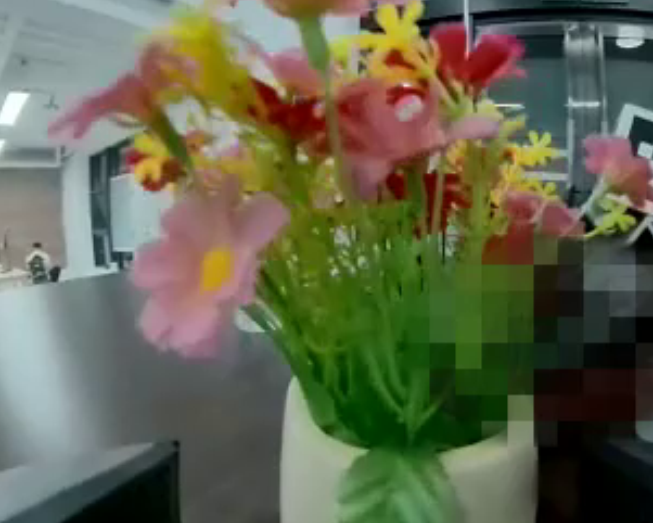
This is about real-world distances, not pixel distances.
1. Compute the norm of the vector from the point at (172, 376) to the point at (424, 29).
about 3.06 m
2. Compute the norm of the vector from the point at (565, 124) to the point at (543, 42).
about 0.69 m
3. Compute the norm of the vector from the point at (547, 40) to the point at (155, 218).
about 3.80 m
